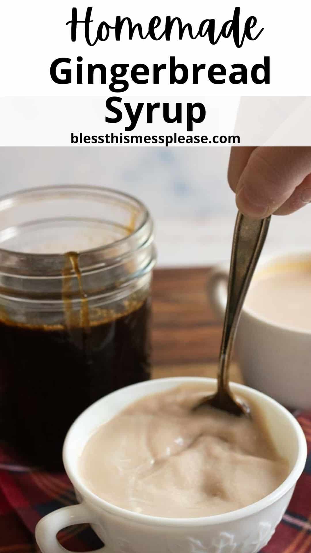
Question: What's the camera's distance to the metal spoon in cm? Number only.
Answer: 45

